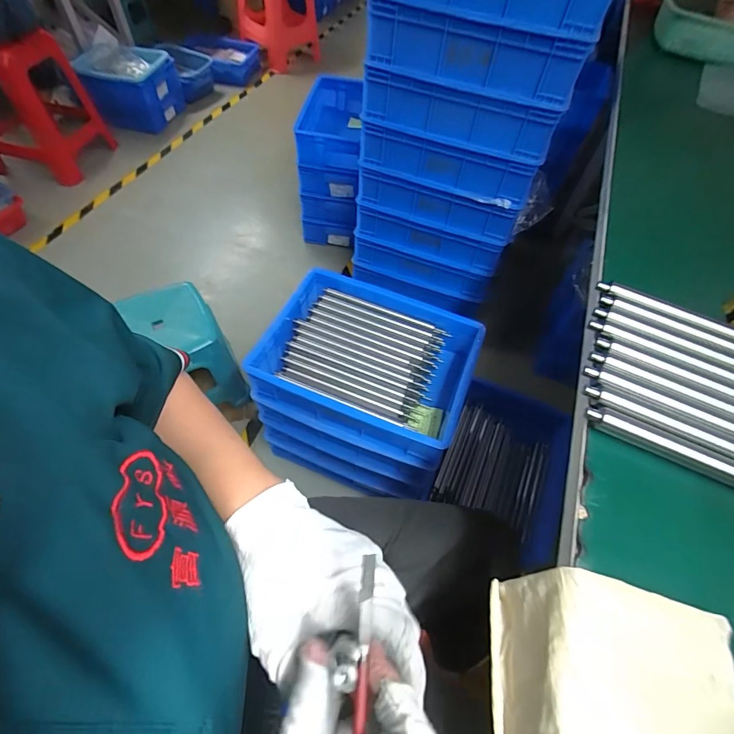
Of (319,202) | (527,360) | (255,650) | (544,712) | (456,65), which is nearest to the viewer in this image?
(255,650)

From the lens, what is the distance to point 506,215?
895mm

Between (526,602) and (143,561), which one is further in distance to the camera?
(526,602)

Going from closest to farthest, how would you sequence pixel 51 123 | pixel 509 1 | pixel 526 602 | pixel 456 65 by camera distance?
pixel 526 602 < pixel 509 1 < pixel 456 65 < pixel 51 123

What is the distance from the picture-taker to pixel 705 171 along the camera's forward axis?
0.73 meters

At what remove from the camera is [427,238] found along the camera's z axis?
1.03 m

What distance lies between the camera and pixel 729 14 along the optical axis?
2.404 ft

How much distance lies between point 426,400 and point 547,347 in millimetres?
495

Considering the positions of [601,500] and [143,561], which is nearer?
[143,561]

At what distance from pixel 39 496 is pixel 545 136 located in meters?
0.89

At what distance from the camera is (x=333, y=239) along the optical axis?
1492 mm

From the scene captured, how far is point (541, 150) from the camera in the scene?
0.77m

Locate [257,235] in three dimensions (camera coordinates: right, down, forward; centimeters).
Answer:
(-42.1, -50.7, 153.7)

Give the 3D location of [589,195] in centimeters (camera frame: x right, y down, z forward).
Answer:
(76.4, -59.1, 137.2)

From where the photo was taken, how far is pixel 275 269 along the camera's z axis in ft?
4.83

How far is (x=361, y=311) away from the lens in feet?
2.79

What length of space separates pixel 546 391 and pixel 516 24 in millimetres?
835

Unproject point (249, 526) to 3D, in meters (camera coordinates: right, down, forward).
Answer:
(-0.074, 0.100, 0.251)

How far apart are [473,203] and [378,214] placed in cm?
24.9

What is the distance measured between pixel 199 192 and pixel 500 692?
191.2 centimetres

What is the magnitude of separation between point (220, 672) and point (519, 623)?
21.1cm

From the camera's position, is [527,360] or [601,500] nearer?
[601,500]

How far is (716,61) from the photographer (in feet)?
2.44
